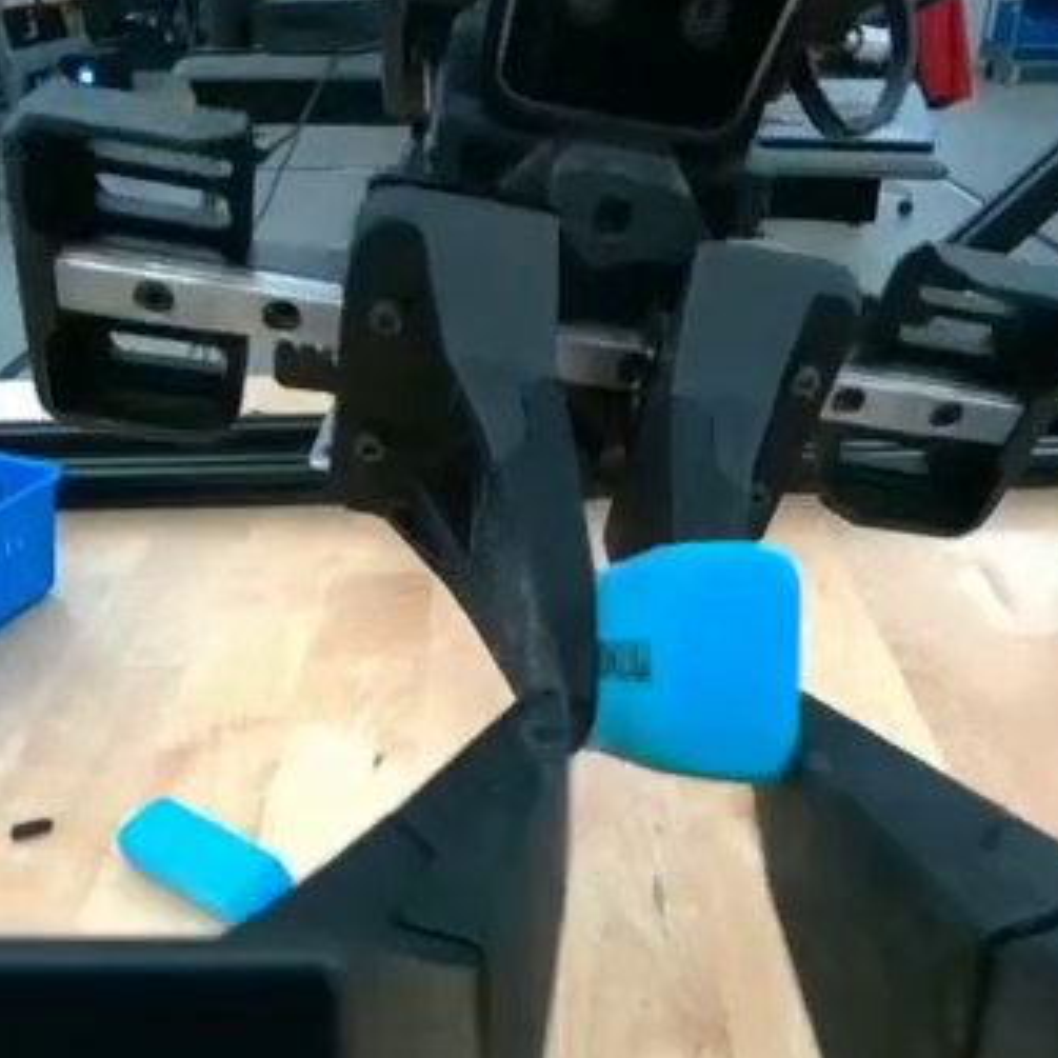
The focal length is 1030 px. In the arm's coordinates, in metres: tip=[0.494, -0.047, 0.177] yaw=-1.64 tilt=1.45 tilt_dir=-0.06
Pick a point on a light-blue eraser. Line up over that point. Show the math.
Light-blue eraser: at (181, 847)
Spot straight below the gripper: (652, 719)
Offset right in the image ≈ -0.128 m
Offset up in the image ≈ 0.142 m (measured parallel to the ground, though from here the point appears below the landing spot)
Image right, in the arm's axes = (cos(yaw), sin(yaw)) = (cos(-1.64), sin(-1.64)) = (-0.069, -0.998)
Image up, in the arm's axes = (-sin(yaw), cos(yaw)) = (0.998, -0.069)
Move = offset right · image right + offset up · image up = -0.128 · (-0.069, -0.998) + 0.142 · (0.998, -0.069) = (0.151, 0.118) m
Target = tip + move = (0.494, -0.047) + (0.151, 0.118) = (0.645, 0.071) m
Distance to move = √(0.151² + 0.118²) = 0.192 m
Lined up before moving (within 0.02 m)? 0.192 ≥ 0.02, so no
